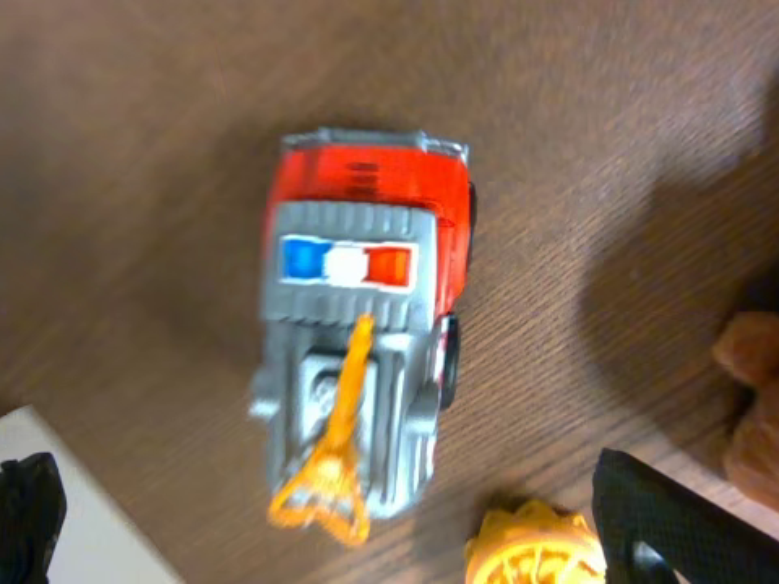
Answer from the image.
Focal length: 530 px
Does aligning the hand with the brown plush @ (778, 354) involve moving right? yes
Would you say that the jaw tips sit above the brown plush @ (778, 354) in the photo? no
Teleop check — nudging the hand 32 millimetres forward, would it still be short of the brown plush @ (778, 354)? yes
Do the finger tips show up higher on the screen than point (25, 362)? no
